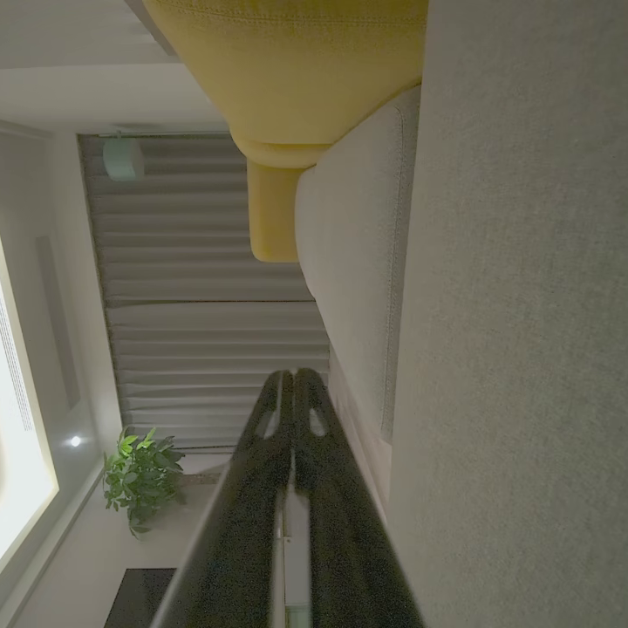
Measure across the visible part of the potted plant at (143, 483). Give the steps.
Actual size ~ 75.4 cm
Opposite edges: (143, 438), (145, 531)
Size in pixels = sqrt((145 - 143)**2 + (531 - 438)**2) = 93 px
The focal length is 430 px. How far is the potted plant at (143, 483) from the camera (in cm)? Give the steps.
Depth = focal length * actual size / size in pixels = 430 * 75.4 / 93 = 348.6 cm
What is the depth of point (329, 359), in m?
4.136
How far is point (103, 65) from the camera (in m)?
1.625
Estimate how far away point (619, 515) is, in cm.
15.0
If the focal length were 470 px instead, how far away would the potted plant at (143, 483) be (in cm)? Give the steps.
Depth = focal length * actual size / size in pixels = 470 * 75.4 / 93 = 381.1 cm
